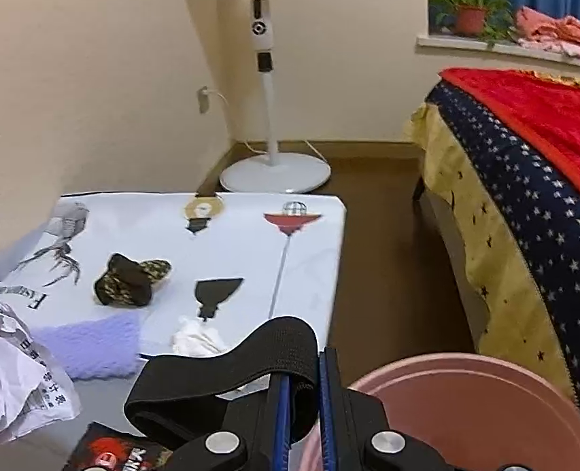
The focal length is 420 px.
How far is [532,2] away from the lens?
168.9cm

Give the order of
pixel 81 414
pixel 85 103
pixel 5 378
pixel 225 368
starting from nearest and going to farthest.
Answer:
1. pixel 225 368
2. pixel 5 378
3. pixel 81 414
4. pixel 85 103

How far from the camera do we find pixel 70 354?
360 millimetres

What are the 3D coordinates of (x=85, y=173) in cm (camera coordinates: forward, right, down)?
(75.4, -40.6, -12.7)

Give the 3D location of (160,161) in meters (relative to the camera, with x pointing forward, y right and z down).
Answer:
(1.093, -0.354, -0.205)

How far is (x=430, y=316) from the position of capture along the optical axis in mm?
936

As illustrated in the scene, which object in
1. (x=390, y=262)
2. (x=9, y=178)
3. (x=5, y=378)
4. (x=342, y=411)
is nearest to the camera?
(x=342, y=411)

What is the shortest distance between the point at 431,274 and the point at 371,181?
0.578 m

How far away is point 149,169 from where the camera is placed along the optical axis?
3.380ft

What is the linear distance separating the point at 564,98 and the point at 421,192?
63.8 cm

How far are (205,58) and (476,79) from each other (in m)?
0.926

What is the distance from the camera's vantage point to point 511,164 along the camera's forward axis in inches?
19.45

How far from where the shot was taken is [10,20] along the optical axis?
1.590 ft

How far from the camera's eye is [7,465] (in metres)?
0.261

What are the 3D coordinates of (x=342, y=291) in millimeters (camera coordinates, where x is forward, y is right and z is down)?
(1032, 131, 140)

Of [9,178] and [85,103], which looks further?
[85,103]

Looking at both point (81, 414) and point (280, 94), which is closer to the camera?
point (81, 414)

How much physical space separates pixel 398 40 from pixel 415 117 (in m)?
0.471

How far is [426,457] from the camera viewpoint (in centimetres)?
6.9

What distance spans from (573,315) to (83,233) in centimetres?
65.0

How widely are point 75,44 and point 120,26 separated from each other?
0.186 meters

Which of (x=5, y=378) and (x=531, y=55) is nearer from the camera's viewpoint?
(x=5, y=378)

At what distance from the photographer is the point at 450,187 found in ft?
2.646
